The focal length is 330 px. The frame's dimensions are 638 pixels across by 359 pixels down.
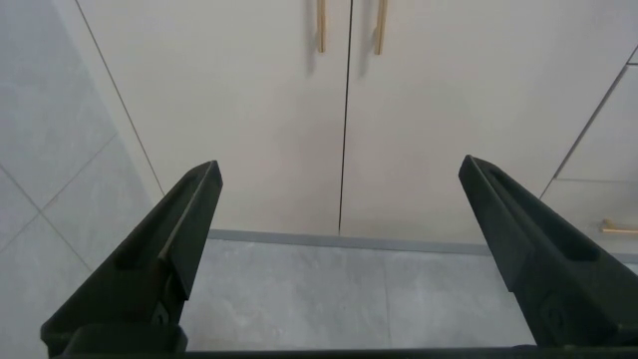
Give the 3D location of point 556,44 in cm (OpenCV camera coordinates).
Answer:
(33.8, -20.3, 43.5)

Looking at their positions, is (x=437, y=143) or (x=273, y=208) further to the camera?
(x=273, y=208)

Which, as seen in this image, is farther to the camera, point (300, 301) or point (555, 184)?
point (300, 301)

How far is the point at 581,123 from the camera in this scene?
511 mm

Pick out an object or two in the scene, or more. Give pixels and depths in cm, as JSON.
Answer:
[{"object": "grey floor", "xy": [329, 298], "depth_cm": 75.6}]

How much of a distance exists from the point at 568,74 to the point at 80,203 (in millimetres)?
799

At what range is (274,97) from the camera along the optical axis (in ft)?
1.74

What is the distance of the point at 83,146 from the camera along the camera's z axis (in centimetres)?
52.6

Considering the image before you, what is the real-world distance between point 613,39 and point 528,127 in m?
0.15

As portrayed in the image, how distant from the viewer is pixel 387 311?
2.386ft

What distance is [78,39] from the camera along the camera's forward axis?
0.49 metres

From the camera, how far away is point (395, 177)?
2.051ft

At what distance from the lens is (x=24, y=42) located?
1.373ft

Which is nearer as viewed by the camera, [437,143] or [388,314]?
[437,143]

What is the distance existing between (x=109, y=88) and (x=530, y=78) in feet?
2.25

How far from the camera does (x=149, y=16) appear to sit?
1.502 feet

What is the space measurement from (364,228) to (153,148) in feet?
1.57

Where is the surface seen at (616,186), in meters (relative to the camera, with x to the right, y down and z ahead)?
(0.587, -0.004, 0.605)
